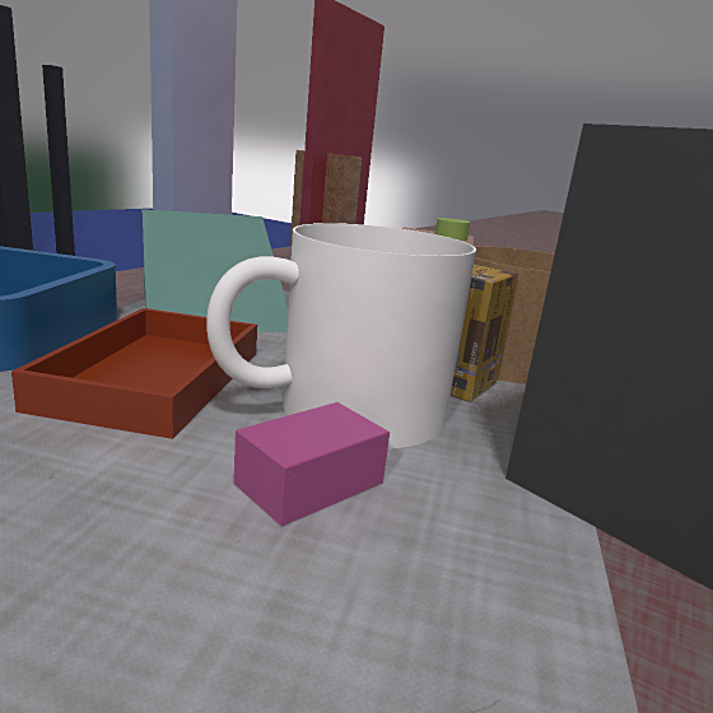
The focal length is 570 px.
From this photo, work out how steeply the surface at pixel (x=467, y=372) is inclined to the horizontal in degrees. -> 90°
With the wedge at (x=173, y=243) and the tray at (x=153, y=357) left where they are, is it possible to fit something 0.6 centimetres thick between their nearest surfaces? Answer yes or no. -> Yes
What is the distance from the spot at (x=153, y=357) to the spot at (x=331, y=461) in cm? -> 16.3 centimetres
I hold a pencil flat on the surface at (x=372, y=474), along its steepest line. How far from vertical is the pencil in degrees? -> 0°
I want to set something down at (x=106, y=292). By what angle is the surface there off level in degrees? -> 90°
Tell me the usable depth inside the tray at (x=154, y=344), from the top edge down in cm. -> 1.6 centimetres
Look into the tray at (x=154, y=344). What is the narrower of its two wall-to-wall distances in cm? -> 6.7 centimetres
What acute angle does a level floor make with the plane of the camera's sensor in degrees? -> 70°
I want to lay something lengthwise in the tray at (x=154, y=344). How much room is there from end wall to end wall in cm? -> 10.7 centimetres
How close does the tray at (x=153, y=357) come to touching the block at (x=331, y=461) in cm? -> 4.4 centimetres
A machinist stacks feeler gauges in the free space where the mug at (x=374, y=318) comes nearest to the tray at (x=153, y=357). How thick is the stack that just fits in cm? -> 1.4 centimetres
